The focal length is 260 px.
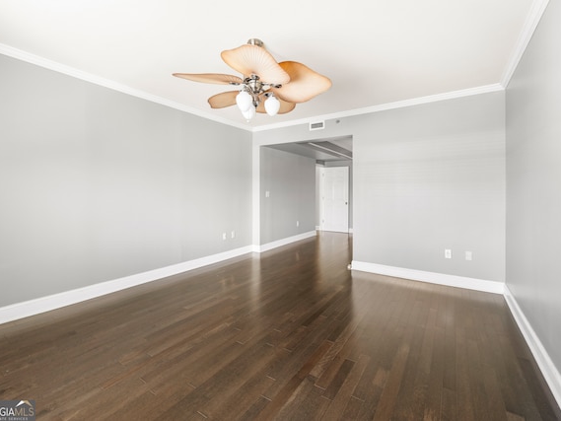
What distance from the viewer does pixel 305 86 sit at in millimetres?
2098

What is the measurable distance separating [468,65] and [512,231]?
1836mm

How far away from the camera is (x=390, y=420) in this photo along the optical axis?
4.51 ft

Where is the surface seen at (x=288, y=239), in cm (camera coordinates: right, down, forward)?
(21, 70, 633)

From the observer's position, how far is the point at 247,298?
3.07m

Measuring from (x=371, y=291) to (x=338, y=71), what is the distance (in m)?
2.65

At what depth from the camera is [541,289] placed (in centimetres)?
184

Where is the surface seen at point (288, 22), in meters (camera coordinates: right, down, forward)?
(0.06, -1.47, 2.00)

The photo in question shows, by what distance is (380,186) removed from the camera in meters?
3.91

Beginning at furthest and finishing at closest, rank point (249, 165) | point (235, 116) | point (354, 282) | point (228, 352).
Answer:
1. point (249, 165)
2. point (235, 116)
3. point (354, 282)
4. point (228, 352)

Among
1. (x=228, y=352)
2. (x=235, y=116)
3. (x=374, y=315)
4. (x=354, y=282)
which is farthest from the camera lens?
(x=235, y=116)

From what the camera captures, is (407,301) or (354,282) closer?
(407,301)

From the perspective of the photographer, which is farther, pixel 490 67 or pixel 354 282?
pixel 354 282

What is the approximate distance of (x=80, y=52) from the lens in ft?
8.37

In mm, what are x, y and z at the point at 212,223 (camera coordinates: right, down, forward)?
(-1201, 225, 4597)

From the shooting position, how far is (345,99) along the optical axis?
11.8ft

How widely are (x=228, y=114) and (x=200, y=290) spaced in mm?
2872

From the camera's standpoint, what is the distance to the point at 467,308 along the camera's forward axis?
2.74m

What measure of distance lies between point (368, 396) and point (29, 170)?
357 centimetres

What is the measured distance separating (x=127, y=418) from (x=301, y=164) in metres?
6.02

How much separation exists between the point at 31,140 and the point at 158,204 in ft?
4.81

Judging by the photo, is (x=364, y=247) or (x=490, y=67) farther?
(x=364, y=247)

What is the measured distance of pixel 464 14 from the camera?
1.89 m
